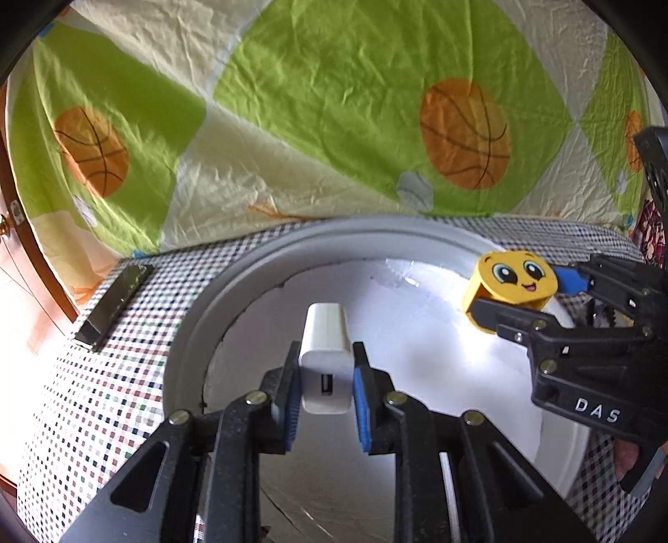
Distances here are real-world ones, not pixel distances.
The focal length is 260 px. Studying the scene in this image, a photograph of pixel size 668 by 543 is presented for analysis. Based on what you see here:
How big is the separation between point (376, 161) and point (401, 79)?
0.11m

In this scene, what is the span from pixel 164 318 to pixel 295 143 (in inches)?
9.95

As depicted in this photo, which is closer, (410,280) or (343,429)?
(343,429)

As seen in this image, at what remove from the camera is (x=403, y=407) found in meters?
0.07

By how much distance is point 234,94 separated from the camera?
214 mm

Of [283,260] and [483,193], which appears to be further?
[483,193]

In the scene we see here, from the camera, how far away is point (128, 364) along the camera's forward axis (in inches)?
7.63

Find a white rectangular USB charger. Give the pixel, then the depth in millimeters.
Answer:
(327, 359), 97 millimeters

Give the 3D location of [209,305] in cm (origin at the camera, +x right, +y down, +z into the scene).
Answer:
(-8.8, 1.5, 17.7)

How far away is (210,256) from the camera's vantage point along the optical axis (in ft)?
1.06

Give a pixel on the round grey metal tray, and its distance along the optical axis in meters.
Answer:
[251,267], 0.212 meters

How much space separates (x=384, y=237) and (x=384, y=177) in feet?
0.40

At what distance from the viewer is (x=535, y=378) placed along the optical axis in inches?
2.59

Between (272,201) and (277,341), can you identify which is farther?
(272,201)

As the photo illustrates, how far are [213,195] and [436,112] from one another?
11.89 inches

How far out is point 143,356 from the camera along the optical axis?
0.666 feet

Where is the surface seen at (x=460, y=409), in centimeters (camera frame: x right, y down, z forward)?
(9.3, 8.6, 14.4)

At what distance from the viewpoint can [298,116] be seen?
242mm

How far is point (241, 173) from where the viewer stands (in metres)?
0.29
